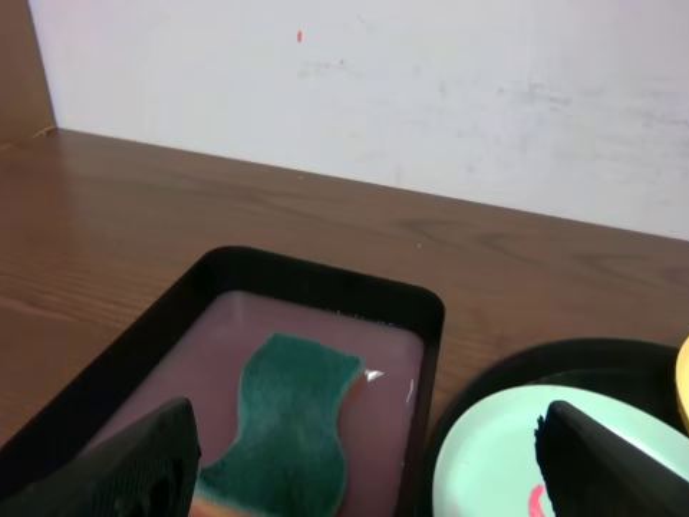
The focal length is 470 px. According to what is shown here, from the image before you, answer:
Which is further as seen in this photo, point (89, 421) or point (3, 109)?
point (3, 109)

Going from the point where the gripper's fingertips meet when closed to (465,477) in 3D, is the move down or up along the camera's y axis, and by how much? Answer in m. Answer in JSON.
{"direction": "down", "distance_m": 0.088}

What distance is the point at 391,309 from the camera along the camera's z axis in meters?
0.363

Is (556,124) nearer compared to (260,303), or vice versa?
(260,303)

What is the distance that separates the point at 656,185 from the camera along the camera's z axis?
20.93 inches

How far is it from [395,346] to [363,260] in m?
0.125

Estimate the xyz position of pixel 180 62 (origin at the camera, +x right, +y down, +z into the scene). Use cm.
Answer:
(-20.4, -24.4, 58.8)

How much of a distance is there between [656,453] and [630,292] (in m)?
0.223

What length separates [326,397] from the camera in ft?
0.888

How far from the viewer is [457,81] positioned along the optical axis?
52.3 centimetres

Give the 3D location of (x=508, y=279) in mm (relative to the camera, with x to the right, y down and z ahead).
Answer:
(162, 21, 452)

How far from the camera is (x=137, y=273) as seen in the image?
1.336ft

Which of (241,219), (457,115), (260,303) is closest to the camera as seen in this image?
(260,303)

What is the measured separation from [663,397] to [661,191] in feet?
1.024

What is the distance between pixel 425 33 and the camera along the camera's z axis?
50.6 cm

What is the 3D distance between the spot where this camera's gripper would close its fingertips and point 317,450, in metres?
0.162

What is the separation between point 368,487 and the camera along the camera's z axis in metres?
0.255

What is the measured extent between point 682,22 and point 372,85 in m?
0.325

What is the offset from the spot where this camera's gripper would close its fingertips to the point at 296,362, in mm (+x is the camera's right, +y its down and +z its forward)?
(-33, 30, 195)

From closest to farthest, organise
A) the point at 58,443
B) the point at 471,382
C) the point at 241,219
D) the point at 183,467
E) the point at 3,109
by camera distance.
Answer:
the point at 183,467
the point at 58,443
the point at 471,382
the point at 241,219
the point at 3,109

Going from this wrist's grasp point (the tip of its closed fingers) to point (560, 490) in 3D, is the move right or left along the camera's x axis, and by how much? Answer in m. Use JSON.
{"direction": "right", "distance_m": 0.036}

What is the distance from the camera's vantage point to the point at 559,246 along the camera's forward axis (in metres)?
0.516

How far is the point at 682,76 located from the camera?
0.473 meters

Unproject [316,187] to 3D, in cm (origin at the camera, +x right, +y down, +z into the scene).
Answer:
(-3.5, -9.0, 59.2)

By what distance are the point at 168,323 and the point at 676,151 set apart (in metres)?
0.558

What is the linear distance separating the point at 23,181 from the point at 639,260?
0.697 m

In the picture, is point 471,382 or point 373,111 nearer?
point 471,382
